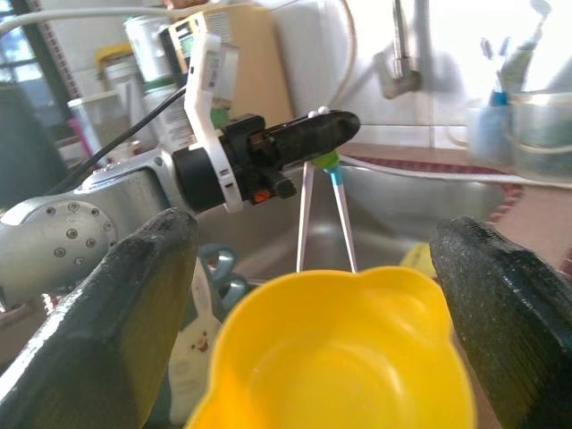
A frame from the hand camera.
<question>What is the distance between the camera and point x=204, y=323 in centimeters? Tell me briefly.</question>
<answer>Point x=204, y=323 has a depth from the camera of 20.0 cm.</answer>
<question>Estimate the extra distance from the camera to point x=468, y=85 compared with point x=258, y=328. Use centimeters. Use a full sentence.</question>
<answer>Along the optical axis, point x=468, y=85 lies beyond point x=258, y=328 by 32.5 cm.</answer>
<question>what is distance of point x=365, y=212 to the camera
Use centimeters. Tell me briefly.</question>
<answer>Point x=365, y=212 lies at roughly 63.0 cm from the camera.</answer>
<question>Tell me the distance between the camera and point x=226, y=362. Use centimeters. Tell me briefly.</question>
<answer>Measured from the camera, point x=226, y=362 is 15.5 cm away.</answer>
<question>Distance of point x=475, y=101 from camera < 76 cm?</question>
<answer>yes</answer>
